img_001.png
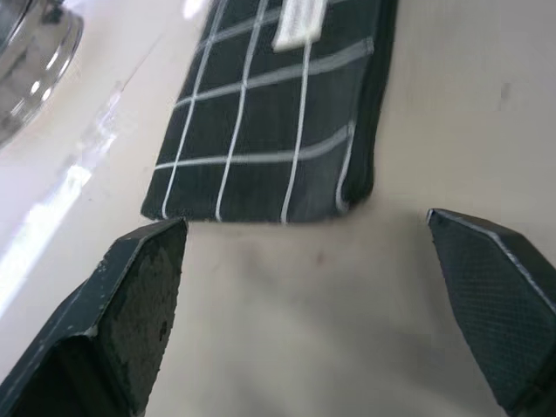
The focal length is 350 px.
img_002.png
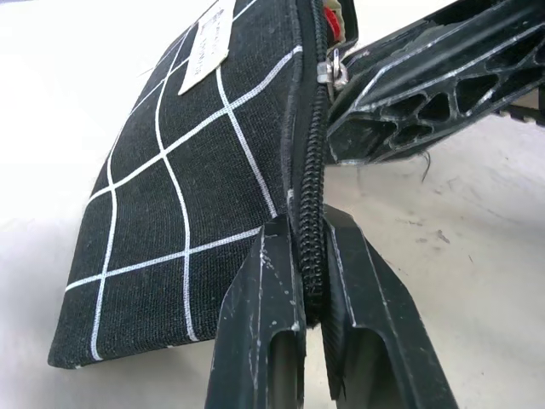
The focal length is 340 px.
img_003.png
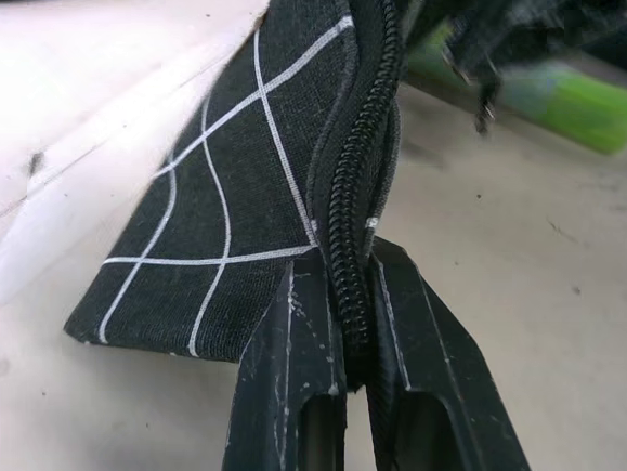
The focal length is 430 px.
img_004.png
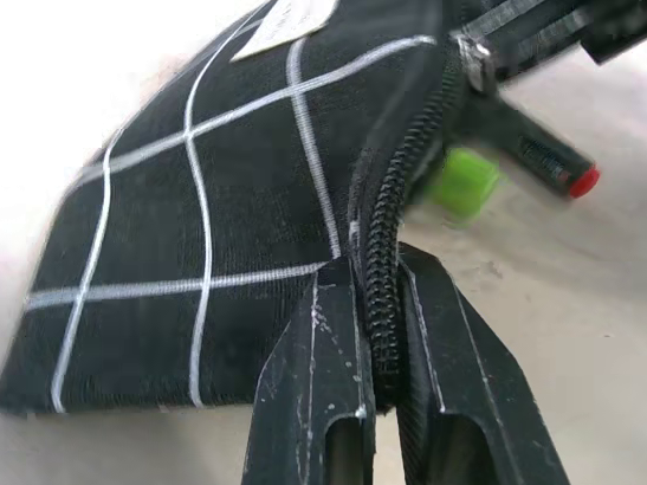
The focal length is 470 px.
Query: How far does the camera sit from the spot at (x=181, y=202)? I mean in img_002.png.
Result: 11.6 centimeters.
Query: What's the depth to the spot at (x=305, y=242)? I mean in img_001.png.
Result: 12.4 centimeters.
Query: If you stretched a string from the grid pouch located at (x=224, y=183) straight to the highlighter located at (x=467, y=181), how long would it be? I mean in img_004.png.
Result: 10.0 centimeters.
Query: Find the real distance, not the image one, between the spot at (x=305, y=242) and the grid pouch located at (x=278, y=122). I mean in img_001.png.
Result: 5.2 centimeters.
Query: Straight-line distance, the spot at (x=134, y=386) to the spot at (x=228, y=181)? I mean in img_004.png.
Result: 5.8 centimeters.
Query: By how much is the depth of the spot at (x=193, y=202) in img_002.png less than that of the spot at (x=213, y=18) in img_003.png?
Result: 14.3 centimeters.
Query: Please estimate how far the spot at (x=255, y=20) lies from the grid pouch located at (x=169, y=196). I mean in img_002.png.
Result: 7.2 centimeters.
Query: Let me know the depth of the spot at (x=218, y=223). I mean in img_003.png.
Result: 14.0 centimeters.
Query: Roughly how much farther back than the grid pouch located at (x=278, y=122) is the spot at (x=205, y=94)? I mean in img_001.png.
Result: 3.8 centimeters.
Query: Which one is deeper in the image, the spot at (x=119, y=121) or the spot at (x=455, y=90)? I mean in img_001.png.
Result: The spot at (x=119, y=121).
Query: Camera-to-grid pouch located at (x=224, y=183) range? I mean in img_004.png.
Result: 12.5 centimeters.
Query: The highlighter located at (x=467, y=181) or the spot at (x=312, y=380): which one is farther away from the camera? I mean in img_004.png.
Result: The highlighter located at (x=467, y=181).
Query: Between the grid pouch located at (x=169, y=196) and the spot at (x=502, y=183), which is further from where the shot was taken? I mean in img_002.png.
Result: The spot at (x=502, y=183).
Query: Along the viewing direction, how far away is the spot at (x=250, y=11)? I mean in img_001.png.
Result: 18.3 centimeters.
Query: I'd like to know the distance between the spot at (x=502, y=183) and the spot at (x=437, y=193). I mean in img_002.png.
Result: 4.6 centimeters.
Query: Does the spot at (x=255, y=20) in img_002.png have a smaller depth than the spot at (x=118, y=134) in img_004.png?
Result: Yes.
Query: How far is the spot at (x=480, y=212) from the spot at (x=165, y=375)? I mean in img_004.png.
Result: 13.4 centimeters.
